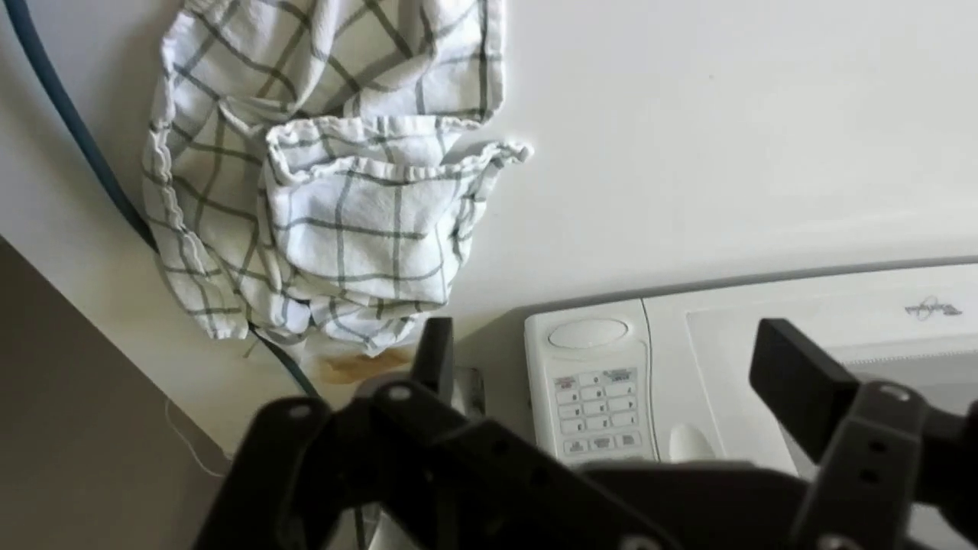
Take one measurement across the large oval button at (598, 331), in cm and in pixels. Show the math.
Physical size: about 6.6 cm
Opposite edges: (548, 340), (627, 326)
Apparent size = sqrt((627 - 548)^2 + (340 - 326)^2) = 80 px
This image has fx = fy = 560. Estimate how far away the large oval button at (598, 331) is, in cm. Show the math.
Distance from the camera = focal length * physical size / apparent size = 560 * 6.6 / 80 = 46.2 cm
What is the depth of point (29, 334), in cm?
115.9
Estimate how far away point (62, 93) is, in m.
0.320
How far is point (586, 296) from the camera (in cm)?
49.2
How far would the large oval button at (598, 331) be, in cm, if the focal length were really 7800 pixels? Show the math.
Distance from the camera = focal length * physical size / apparent size = 7800 * 6.6 / 80 = 643.5 cm
